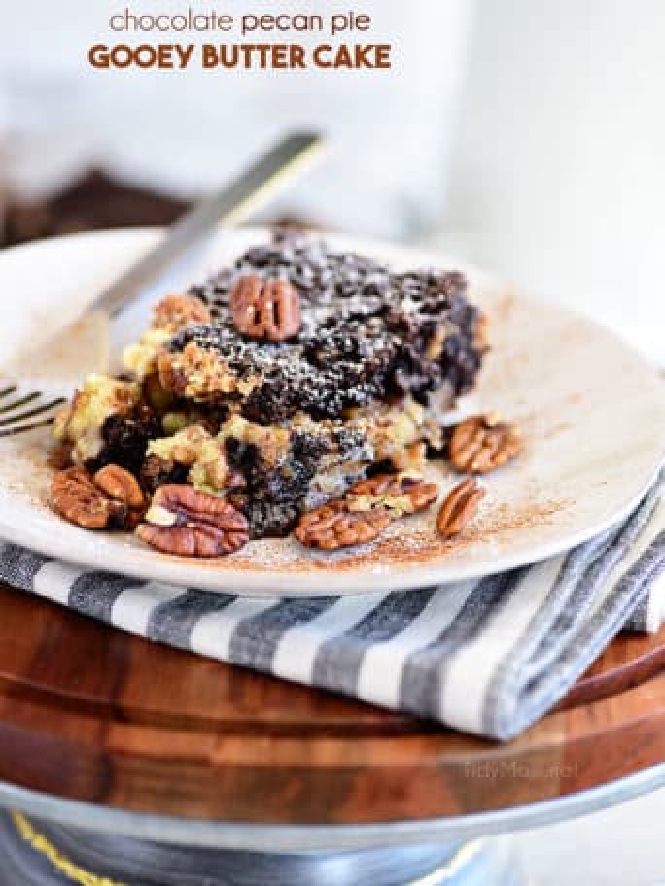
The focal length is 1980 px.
(1) Need to know how long the pecan on plate located at (193,523) is before moving on. I need it in cm. Digits only.
Solution: 2.7
(2) More than 3 cm wide: is that true of the pecan on plate located at (193,523)?
Solution: No.
(3) Estimate how far the fork handle located at (214,214) lies from the pecan on plate located at (193,523) in the physical scene. I need it in cm. Digits only.
Solution: 18.2
